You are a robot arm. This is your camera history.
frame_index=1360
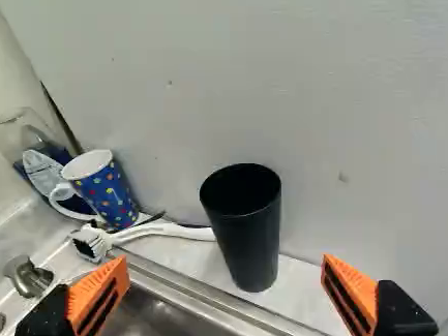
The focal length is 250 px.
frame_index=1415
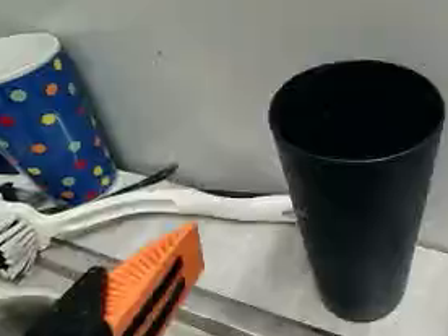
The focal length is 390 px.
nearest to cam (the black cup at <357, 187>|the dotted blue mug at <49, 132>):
The black cup
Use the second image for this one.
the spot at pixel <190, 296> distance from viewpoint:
327mm
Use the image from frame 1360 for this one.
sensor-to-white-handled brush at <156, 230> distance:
443mm
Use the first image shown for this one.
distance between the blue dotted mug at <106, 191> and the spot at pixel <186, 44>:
283mm
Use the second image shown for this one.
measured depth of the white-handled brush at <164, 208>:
386mm
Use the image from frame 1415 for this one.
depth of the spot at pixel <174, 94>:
348mm
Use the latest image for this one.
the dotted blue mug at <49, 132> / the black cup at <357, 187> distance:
291mm
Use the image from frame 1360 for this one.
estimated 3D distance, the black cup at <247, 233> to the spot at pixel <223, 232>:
25mm
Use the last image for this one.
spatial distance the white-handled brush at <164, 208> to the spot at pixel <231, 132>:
99mm
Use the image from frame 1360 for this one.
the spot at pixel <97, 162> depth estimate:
433mm
